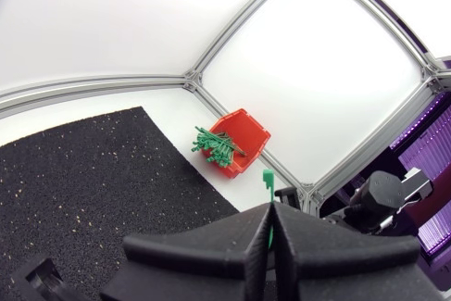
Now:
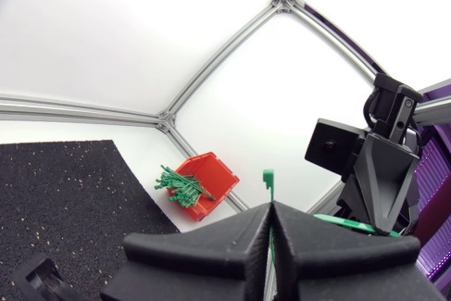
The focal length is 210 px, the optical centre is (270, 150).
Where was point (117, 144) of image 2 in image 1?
[146, 110]
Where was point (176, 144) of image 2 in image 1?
[204, 103]
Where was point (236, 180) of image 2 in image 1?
[268, 135]
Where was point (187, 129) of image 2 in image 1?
[215, 86]
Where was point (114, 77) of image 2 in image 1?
[137, 44]
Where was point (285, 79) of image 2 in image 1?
[314, 34]
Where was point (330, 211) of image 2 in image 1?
[356, 168]
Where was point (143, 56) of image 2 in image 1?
[166, 20]
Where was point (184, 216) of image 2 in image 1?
[220, 174]
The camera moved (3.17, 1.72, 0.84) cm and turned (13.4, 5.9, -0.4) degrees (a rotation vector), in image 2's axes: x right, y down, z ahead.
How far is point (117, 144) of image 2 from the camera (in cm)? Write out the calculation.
Match in image 1: (146, 110)
Lens distortion: too large to triangulate
Estimated depth ≈ 48.6 cm
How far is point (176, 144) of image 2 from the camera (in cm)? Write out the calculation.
Match in image 1: (204, 103)
Lens distortion: too large to triangulate
Estimated depth ≈ 80.8 cm
